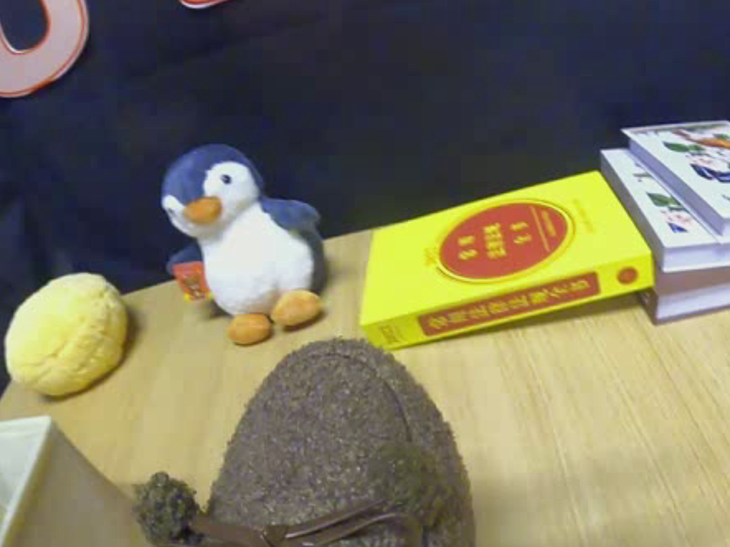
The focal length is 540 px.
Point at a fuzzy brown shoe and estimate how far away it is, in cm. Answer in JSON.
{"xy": [331, 485], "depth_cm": 14.0}
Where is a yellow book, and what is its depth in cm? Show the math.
Pixel: (504, 258)
Edge pixels: (364, 295), (636, 225)
Size in pixels = √((636 − 364)² + (295 − 225)²) = 281 px
True size ≈ 26.1 cm
Distance = focal length × true size ÷ size in pixels = 540 × 26.1 ÷ 281 = 50.2 cm
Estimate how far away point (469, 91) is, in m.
0.588
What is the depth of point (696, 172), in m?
0.470
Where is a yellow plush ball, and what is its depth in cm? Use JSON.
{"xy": [66, 336], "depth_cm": 49.7}
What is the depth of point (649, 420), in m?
0.375
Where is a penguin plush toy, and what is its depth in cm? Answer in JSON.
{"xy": [240, 242], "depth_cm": 50.6}
